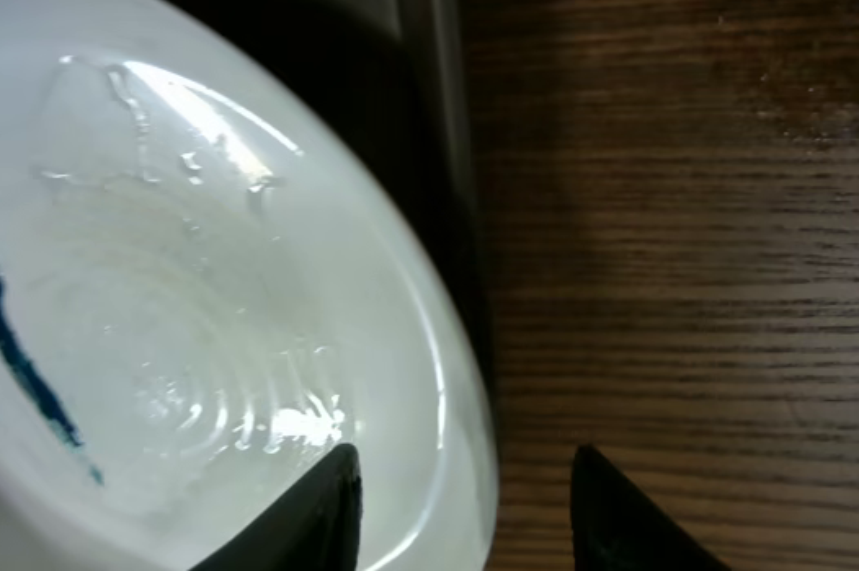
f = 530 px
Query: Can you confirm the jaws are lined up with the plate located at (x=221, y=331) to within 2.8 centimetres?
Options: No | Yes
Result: No
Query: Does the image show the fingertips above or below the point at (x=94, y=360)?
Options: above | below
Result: below
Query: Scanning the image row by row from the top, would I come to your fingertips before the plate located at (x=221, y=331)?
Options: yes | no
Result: no
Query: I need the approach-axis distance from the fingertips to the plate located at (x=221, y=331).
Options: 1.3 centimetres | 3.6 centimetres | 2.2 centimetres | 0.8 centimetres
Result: 3.6 centimetres
